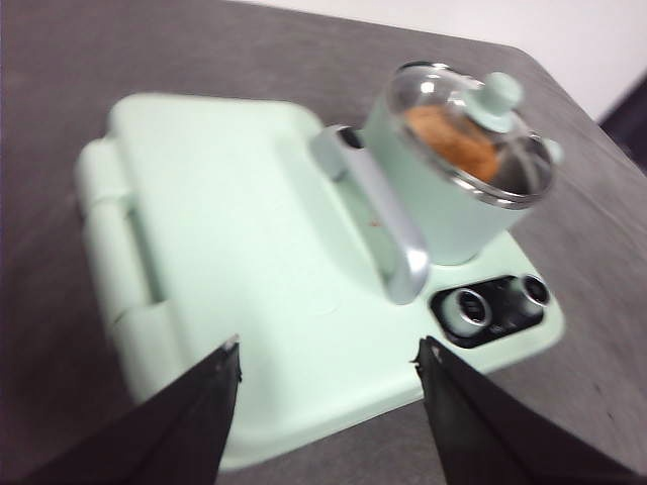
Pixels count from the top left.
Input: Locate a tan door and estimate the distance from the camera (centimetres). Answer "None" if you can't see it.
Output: None
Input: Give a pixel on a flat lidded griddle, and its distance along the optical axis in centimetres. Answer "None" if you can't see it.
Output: x=234, y=212, 29.8 cm
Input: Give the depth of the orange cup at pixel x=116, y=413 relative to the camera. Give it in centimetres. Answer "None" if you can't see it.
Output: None
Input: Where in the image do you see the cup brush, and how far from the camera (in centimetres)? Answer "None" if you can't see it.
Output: None
